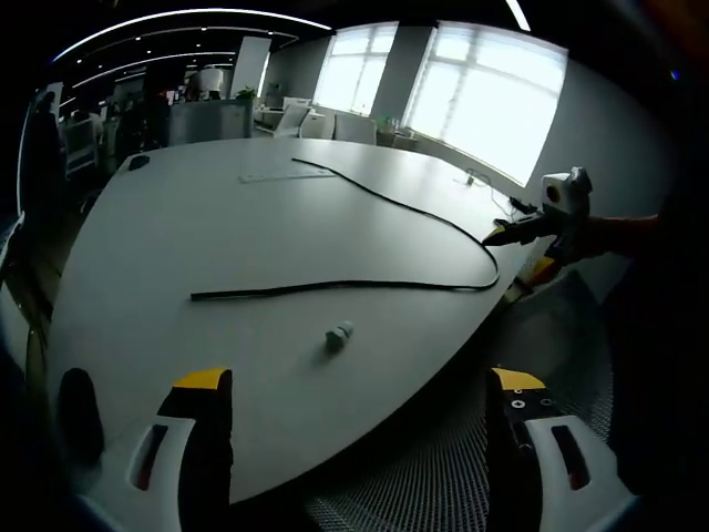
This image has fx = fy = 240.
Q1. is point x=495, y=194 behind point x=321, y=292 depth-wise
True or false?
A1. true

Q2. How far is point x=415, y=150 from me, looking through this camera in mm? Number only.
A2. 2678

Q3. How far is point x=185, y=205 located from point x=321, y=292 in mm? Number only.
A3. 357

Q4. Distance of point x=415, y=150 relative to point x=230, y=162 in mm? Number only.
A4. 2640

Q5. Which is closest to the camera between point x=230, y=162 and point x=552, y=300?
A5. point x=552, y=300

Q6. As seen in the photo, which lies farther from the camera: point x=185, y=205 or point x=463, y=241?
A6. point x=463, y=241

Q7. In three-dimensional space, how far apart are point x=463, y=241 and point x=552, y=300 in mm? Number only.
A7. 318

